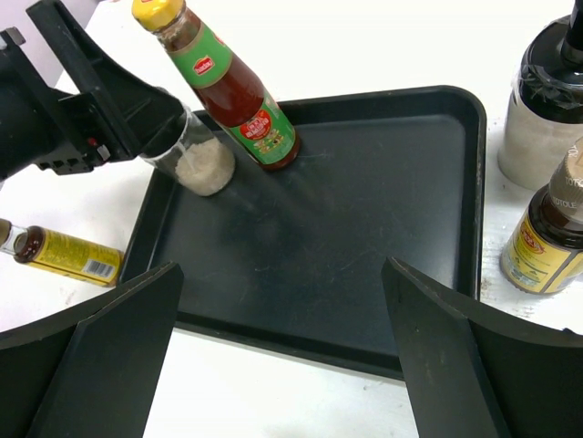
Operator: Please tell me whether the table at (x=272, y=411) or the small bottle at (x=541, y=243) is farther from the camera.
Robot: table
Operator: Given the spot at pixel (x=4, y=291) and the dark-capped jar at (x=547, y=109), return the one farther from the camera.
Robot: spot at pixel (x=4, y=291)
Operator: Estimate the distance from the camera to the dark tray at (x=383, y=228). Answer in inches. Leave out the unit.
Robot: 12.1
Operator: If I'm looking through this camera, how far away is the spot at pixel (x=76, y=381)? Answer in inches. Leave out the unit.
Robot: 3.0
Operator: i need the depth for the spot at pixel (x=128, y=234)
Answer in inches. Leave out the unit.
Robot: 16.9
Operator: what is distance of the spot at pixel (x=375, y=374) to the camera
Answer in inches. Leave out the unit.
Robot: 9.9
